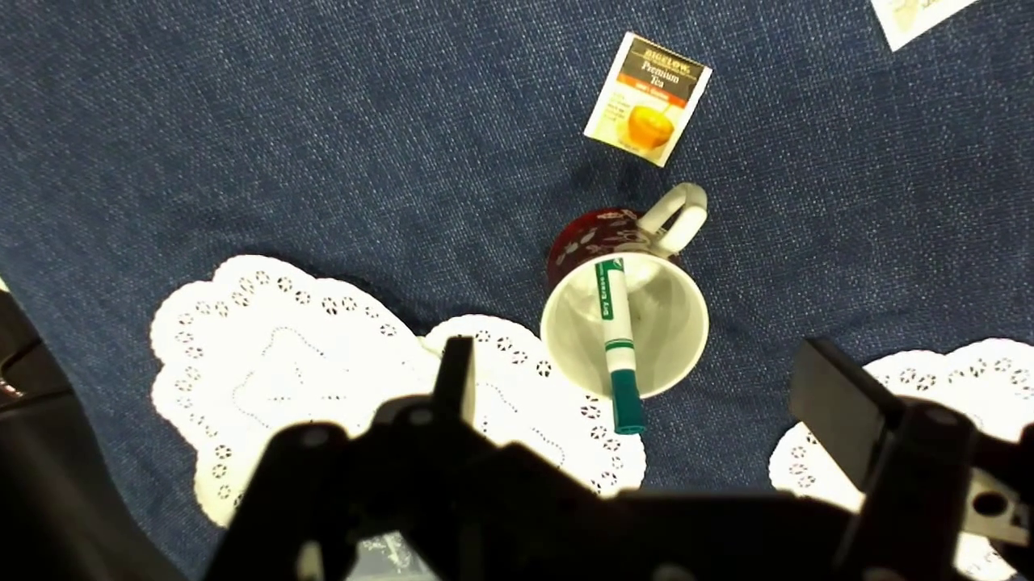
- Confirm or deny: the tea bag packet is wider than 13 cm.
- No
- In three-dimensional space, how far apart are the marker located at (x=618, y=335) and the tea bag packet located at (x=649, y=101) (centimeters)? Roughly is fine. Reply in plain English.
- Measured in 3D, the distance from the marker to the tea bag packet is 15 cm.
